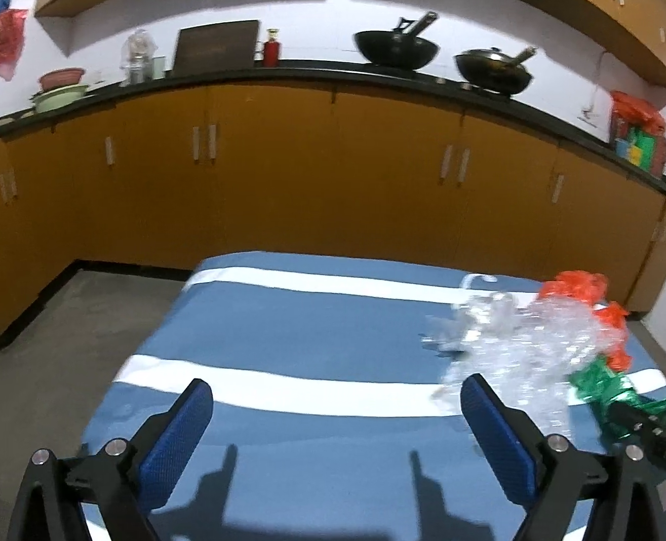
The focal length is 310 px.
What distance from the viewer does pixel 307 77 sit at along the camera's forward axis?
2.495ft

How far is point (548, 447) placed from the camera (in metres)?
0.06

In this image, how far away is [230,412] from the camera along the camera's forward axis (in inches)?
6.87

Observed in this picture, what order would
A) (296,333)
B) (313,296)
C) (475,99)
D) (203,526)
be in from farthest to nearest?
1. (475,99)
2. (313,296)
3. (296,333)
4. (203,526)

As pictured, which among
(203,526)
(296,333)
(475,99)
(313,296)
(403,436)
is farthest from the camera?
(475,99)

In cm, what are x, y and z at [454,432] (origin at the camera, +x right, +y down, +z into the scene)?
(8.0, 10.5, 17.4)

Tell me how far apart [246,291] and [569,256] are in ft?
4.10

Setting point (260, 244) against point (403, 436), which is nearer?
point (403, 436)

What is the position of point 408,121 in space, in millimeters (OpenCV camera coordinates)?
(217, -436, 814)

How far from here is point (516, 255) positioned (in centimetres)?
100.7

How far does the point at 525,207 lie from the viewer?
2.995ft

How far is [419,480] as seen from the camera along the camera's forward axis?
0.14 m

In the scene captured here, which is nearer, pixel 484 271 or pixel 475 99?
pixel 475 99

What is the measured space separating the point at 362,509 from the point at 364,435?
49mm

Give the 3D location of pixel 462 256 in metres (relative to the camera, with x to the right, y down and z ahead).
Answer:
(0.452, -0.053, 1.025)

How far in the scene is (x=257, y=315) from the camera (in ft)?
0.85

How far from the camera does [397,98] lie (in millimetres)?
781

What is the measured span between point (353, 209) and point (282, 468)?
875 mm

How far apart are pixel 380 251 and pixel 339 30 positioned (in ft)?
3.36

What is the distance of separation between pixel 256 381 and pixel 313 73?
832 mm

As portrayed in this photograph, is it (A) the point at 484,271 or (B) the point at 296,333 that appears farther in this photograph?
(A) the point at 484,271

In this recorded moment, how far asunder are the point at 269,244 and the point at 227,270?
2.396ft

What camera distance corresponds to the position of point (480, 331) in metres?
0.22
